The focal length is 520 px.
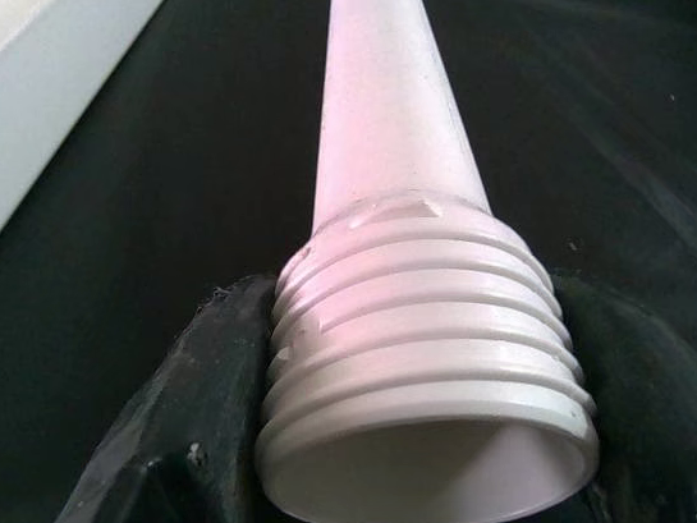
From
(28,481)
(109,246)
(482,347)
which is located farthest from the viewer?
(109,246)

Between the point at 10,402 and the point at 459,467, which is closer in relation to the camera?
the point at 459,467

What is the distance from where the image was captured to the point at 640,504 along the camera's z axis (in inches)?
2.39

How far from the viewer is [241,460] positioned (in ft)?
0.219

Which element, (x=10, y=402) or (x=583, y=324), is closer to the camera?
(x=583, y=324)

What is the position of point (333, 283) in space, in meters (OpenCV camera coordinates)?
(-0.002, 0.003, 0.073)

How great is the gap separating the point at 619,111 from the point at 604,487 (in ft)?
0.493

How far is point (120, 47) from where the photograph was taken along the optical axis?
20.9 cm

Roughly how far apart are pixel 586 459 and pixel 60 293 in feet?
0.419

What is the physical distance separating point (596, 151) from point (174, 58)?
0.171 meters

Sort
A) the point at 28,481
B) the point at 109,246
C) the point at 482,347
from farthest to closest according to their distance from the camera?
the point at 109,246, the point at 28,481, the point at 482,347

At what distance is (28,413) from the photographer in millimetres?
114

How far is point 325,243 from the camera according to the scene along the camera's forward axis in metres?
0.080

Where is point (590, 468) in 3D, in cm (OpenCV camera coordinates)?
(3.2, 2.7, 6.7)

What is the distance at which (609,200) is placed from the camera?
149 millimetres

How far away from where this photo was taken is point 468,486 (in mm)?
83

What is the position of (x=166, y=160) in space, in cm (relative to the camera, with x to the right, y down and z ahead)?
(-5.9, -3.3, 17.0)

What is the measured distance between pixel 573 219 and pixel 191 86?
14.9cm

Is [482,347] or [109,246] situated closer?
[482,347]

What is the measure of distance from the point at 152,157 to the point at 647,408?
158 mm

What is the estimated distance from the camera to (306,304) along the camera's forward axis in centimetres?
7.4

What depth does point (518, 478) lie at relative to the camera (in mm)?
79
